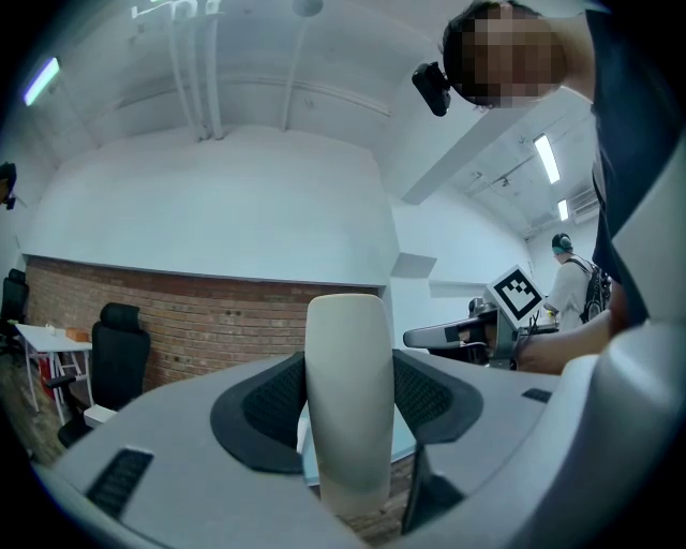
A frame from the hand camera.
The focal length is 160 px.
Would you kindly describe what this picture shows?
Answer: A gripper holds a smooth, pale, elongated object in a white-walled room with a strip of brickwork, while a person leans in from the right and another stands in the background.
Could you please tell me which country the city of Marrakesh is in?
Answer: Morocco
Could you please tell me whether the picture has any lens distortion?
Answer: Yes, it has a strong fisheye look, with curved lines and dark corners.
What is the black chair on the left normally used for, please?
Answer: It is normally used for sitting on, usually at a desk.
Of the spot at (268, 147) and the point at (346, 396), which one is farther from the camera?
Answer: The spot at (268, 147).
